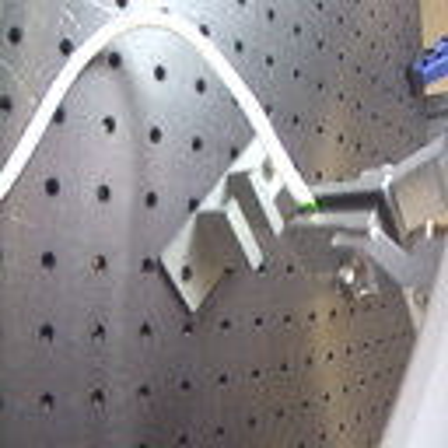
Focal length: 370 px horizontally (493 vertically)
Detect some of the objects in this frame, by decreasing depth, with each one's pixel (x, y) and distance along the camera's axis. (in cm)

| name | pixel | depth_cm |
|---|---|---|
| blue plastic part | [432, 68] | 32.5 |
| gray metal bracket | [218, 236] | 18.8 |

